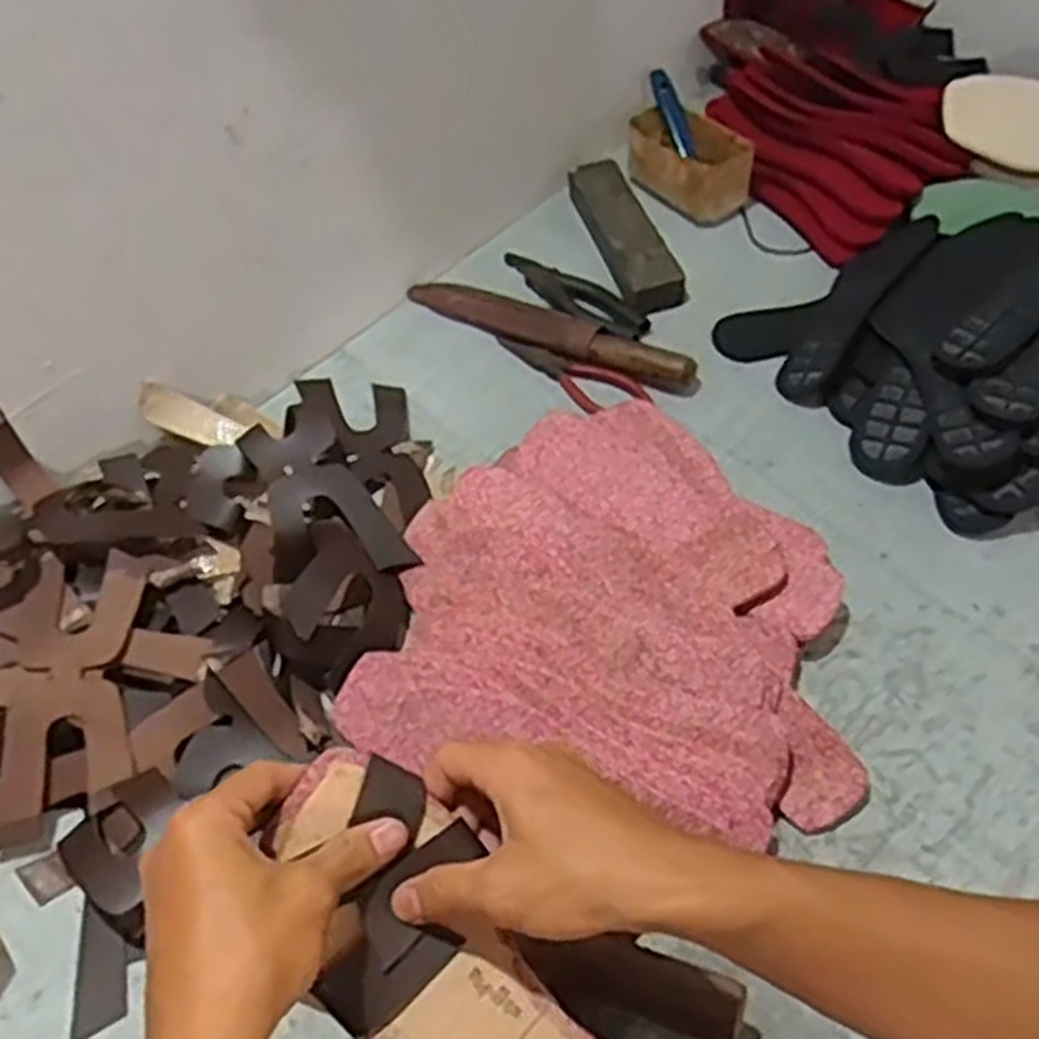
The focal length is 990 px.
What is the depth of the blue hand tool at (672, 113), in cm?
99.5
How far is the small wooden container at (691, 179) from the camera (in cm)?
99.0
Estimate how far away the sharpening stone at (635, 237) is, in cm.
94.4
